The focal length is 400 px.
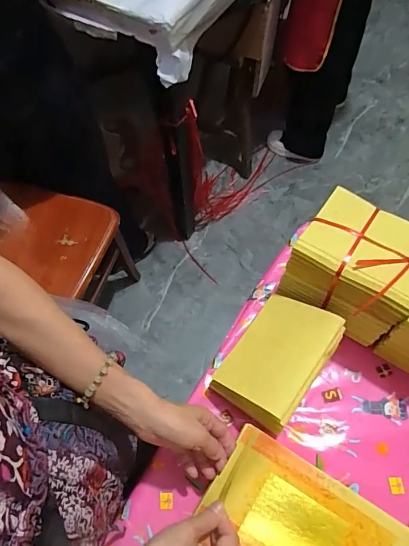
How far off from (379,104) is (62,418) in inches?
73.34

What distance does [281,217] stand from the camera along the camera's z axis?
161.5 centimetres

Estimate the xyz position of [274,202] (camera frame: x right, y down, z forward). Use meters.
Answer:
(0.265, -0.257, 1.617)

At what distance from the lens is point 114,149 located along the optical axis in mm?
1532

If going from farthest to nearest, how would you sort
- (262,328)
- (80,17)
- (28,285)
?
(80,17), (262,328), (28,285)

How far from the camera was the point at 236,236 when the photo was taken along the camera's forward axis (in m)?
1.557

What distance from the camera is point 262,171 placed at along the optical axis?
66.17 inches

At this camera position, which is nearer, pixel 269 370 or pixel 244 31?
pixel 269 370

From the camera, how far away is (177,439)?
41.7cm

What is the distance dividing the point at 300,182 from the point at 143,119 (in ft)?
2.105

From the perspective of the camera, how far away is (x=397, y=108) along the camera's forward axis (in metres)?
1.770

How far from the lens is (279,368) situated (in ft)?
1.769

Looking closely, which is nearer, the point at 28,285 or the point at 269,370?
the point at 28,285

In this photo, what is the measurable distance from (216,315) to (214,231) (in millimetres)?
331

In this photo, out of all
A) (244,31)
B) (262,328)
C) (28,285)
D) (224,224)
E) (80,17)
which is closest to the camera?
(28,285)

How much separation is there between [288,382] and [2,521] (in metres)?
0.369

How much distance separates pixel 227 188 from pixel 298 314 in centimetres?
115.3

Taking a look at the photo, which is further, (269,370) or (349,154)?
(349,154)

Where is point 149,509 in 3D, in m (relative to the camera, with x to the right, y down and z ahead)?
(-0.077, 0.331, 0.517)

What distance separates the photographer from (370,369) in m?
0.603

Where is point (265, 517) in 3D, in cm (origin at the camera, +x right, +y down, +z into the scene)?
(7.3, 29.8, 45.8)

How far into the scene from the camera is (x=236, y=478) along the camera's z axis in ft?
1.506

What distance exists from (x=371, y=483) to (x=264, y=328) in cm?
25.5
